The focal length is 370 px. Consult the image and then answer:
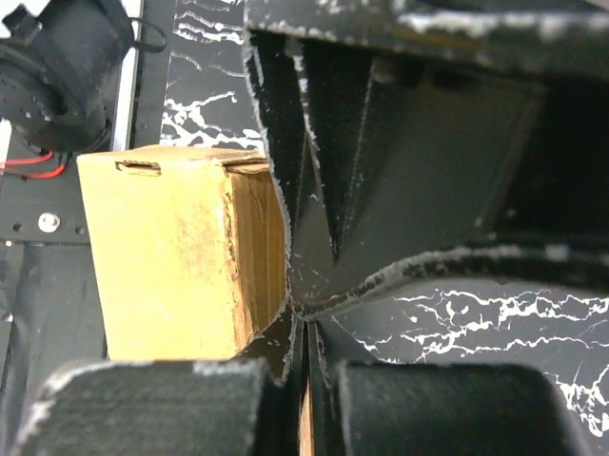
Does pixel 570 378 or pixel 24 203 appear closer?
pixel 570 378

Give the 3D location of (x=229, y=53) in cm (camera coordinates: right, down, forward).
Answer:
(-7.9, -18.1, 37.5)

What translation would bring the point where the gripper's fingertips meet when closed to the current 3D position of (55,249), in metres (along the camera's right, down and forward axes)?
(-0.192, -0.006, 0.134)

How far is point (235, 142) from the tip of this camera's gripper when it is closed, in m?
0.242

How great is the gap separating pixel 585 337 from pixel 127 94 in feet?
1.905

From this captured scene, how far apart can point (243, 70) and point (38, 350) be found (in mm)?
301

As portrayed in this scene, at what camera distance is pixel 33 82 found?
0.668 ft

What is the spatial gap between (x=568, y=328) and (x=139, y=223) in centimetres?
51.3

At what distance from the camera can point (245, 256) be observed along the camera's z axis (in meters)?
0.116

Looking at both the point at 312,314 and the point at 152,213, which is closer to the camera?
the point at 312,314

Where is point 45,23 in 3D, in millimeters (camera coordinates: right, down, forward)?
(-133, -106, 187)

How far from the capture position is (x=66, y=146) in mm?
273

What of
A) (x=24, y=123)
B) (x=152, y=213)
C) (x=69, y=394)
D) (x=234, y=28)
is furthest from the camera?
(x=234, y=28)

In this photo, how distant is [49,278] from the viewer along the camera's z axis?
0.909 feet

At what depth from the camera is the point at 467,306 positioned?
407 mm

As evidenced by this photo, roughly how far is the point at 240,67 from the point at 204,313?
0.318 m

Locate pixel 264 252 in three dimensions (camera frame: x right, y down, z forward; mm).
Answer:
(-15, 7, 123)

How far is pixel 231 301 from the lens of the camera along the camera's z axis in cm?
12.0

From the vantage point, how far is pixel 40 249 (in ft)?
0.915

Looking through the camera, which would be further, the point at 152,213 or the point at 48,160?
the point at 48,160

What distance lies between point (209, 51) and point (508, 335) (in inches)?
17.40

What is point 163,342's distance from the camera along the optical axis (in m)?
0.139

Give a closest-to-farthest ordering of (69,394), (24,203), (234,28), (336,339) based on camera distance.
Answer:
(69,394) → (336,339) → (24,203) → (234,28)

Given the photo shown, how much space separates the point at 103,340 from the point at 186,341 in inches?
7.50

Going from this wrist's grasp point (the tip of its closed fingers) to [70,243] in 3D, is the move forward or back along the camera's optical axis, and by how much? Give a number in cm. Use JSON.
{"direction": "forward", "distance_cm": 13.9}

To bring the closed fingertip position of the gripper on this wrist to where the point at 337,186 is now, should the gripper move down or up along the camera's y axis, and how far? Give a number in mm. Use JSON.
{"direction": "up", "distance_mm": 28}

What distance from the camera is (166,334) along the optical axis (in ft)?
0.450
